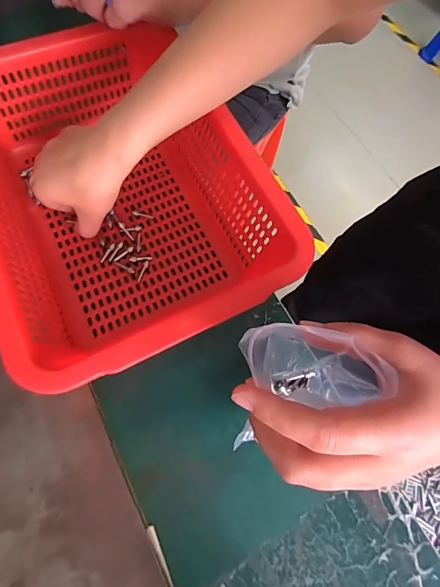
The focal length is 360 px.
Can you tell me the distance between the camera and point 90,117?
1.218ft

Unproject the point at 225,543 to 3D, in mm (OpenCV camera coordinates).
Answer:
(3, 190, 299)

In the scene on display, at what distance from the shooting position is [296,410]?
0.174 metres

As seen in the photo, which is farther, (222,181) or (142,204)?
(142,204)

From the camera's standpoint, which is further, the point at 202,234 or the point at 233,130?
the point at 202,234

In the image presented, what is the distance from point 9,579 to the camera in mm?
249

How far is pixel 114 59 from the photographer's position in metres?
0.335

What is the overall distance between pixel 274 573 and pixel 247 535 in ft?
0.098

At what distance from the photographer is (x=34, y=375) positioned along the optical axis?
8.61 inches

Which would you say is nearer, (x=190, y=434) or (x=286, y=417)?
(x=286, y=417)

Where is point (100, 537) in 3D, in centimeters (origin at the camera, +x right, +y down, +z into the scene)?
(-8.7, 17.2, 26.9)

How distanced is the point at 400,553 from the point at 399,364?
0.668 feet

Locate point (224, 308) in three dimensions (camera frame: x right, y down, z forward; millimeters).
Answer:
(2, 8, 254)

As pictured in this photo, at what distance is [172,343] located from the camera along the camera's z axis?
24.2cm

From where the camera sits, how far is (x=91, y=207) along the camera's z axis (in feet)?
0.945

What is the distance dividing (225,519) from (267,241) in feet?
0.745

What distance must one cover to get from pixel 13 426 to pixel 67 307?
0.338 feet

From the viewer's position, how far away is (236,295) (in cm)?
25.7

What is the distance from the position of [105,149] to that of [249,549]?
32.7 cm

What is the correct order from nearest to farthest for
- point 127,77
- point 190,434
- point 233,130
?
point 233,130 < point 190,434 < point 127,77

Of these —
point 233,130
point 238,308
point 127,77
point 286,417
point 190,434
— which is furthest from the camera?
point 127,77

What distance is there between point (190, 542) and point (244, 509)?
4.8 cm

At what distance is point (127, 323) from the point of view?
1.082ft
